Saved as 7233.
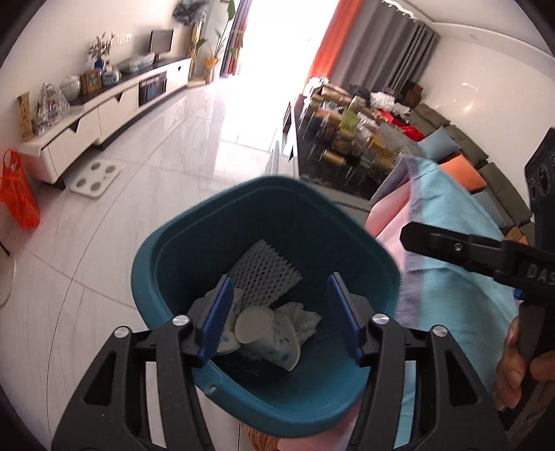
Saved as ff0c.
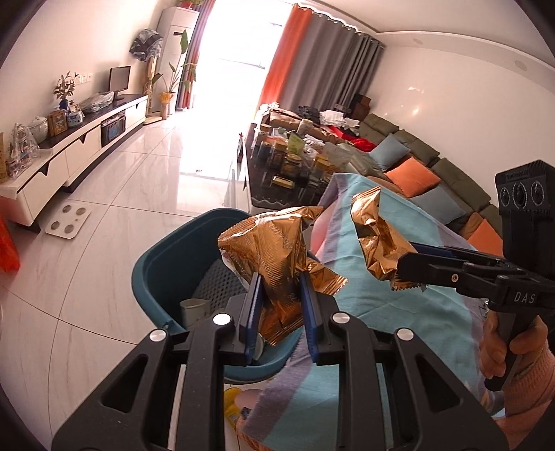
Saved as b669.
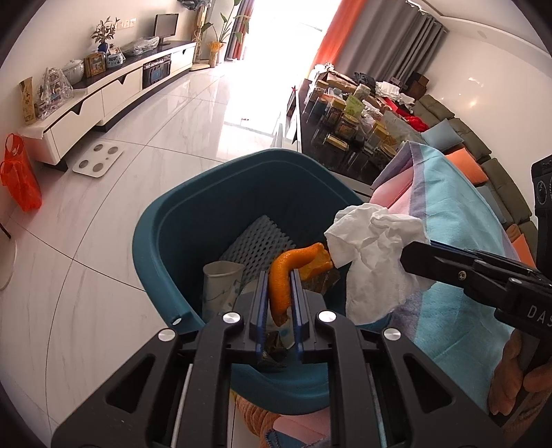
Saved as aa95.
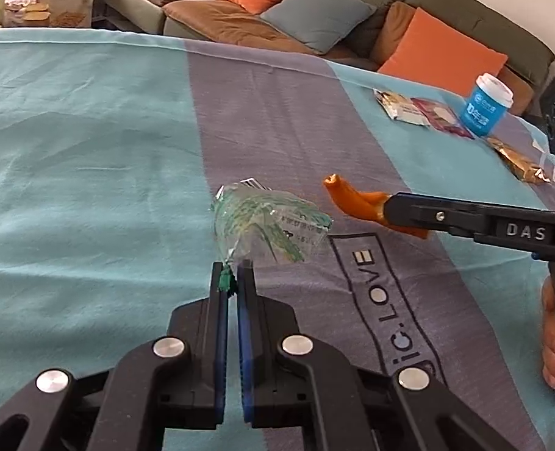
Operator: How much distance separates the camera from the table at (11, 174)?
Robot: Approximately 0.15 m.
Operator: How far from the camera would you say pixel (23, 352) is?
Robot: Approximately 0.10 m.
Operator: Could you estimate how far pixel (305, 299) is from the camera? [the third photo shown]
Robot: Approximately 0.09 m.
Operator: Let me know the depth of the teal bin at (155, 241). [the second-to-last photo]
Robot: Approximately 0.11 m.
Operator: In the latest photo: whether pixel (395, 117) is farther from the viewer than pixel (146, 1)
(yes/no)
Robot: No.
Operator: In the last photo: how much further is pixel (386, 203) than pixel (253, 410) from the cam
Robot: Approximately 0.13 m.
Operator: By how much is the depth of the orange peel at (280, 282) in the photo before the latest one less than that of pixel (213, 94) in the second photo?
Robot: 2.74 m.
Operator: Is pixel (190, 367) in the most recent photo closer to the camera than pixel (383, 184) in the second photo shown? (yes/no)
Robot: Yes.
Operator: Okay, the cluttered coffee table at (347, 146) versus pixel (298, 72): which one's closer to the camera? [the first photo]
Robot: The cluttered coffee table at (347, 146).
